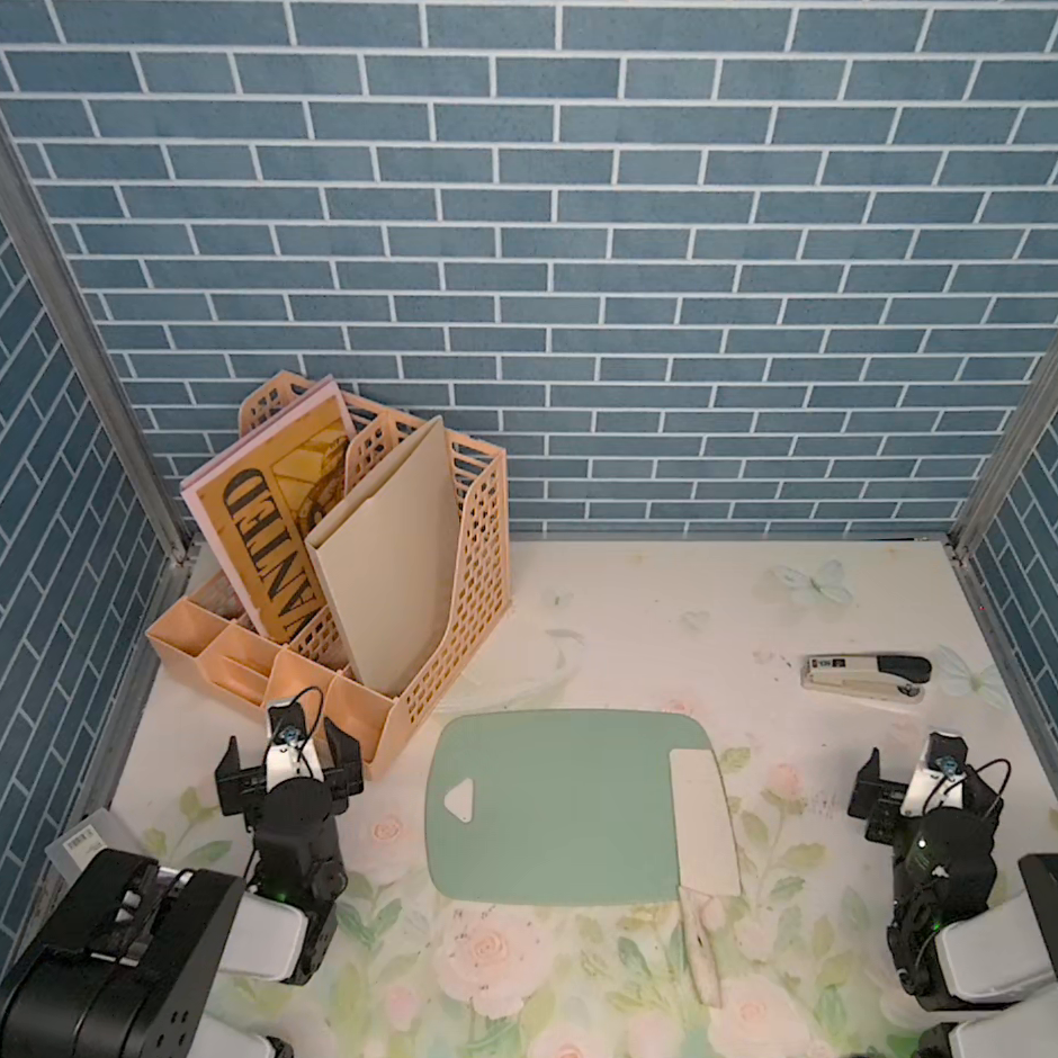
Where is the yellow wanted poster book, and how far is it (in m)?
(257, 499), 0.923 m
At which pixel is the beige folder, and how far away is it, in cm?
(387, 558), 95.7 cm
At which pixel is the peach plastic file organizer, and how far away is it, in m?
(283, 389), 1.048 m
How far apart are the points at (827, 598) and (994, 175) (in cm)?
53.9
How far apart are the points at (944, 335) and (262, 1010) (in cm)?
108.7
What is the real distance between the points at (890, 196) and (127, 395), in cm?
94.9
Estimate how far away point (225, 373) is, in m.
1.058
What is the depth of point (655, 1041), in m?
0.804
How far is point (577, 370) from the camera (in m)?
1.058
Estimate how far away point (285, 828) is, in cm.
68.4
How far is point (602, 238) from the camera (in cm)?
92.5
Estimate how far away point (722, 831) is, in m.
0.931
